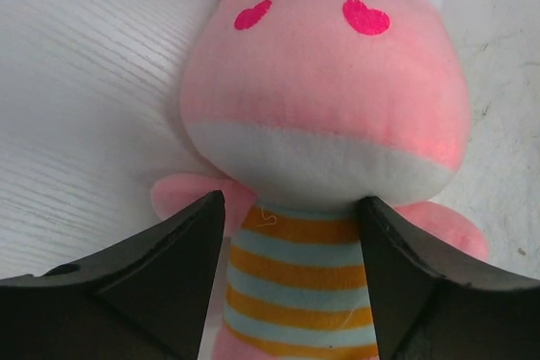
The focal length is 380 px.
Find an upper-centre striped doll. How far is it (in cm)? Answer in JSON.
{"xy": [324, 98], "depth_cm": 11.0}
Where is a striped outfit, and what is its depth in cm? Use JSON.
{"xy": [297, 296], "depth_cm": 14.4}
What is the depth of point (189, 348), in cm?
10.5
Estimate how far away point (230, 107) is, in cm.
12.0
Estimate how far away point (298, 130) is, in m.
0.113
